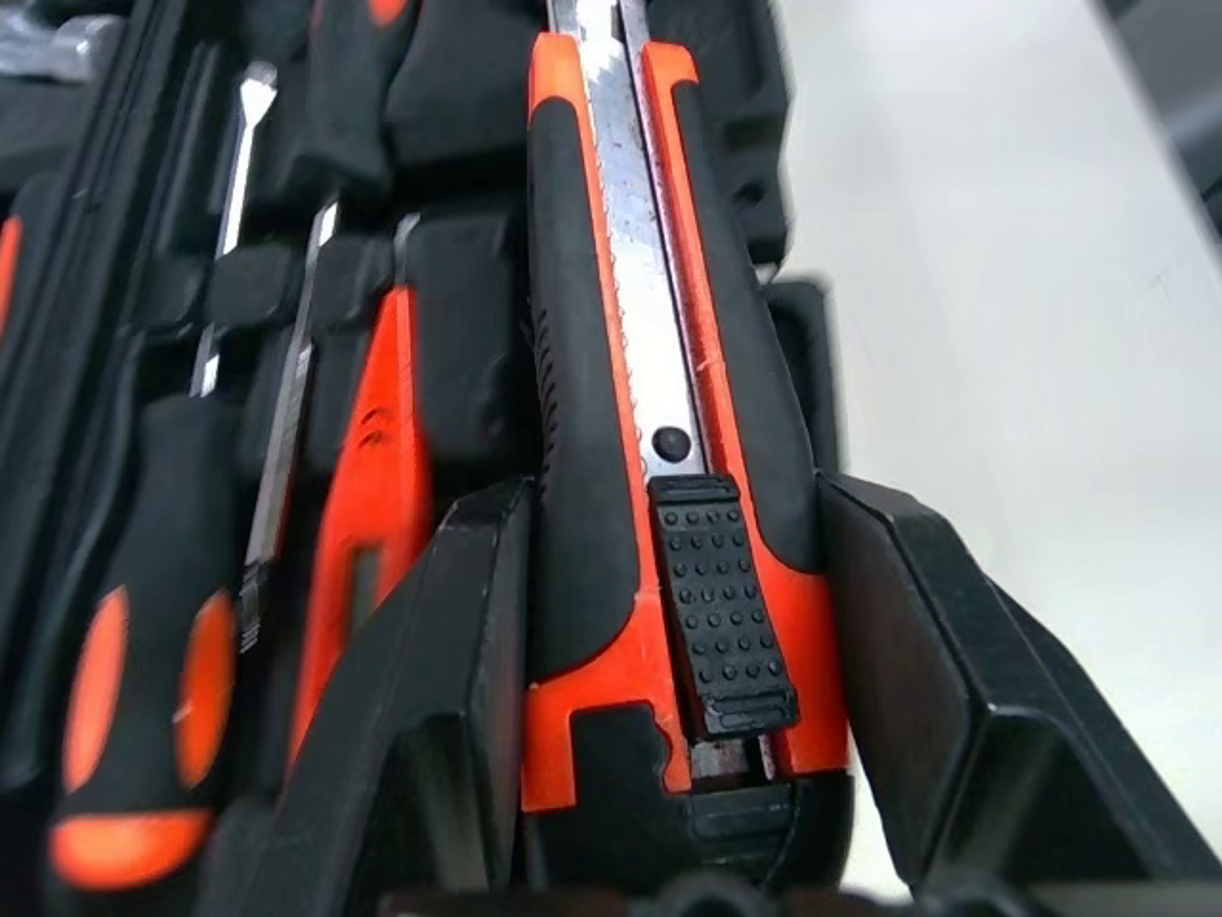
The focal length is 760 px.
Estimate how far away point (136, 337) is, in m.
0.15
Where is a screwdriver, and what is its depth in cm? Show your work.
Location: (149, 698)
Opposite edges: (98, 602), (233, 621)
Apparent size = √((233 - 98)² + (621 - 602)²) = 136 px
Actual size ≈ 2.2 cm
Distance from the camera = focal length · actual size / apparent size = 760 · 2.2 / 136 = 12.3 cm
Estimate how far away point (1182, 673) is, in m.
0.11
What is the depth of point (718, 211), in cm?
12.1
